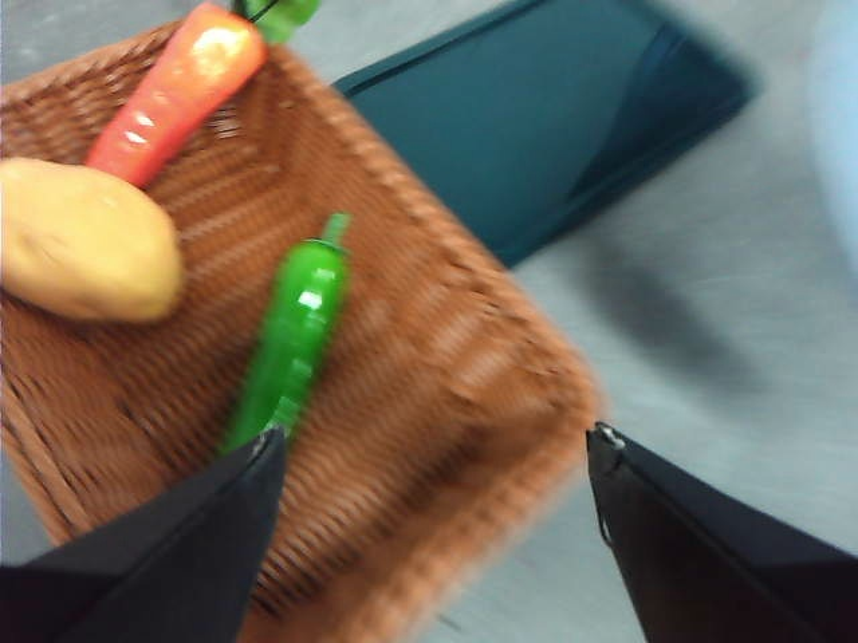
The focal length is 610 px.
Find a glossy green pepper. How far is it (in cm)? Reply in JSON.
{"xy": [288, 343], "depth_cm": 27.3}
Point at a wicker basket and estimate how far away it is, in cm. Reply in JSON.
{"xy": [443, 334], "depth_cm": 29.6}
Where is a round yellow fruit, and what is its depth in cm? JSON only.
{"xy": [82, 253], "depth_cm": 26.0}
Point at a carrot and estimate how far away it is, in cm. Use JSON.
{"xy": [176, 87], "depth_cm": 30.7}
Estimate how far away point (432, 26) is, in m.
0.43
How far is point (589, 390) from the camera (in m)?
0.26
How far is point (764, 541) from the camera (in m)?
0.08
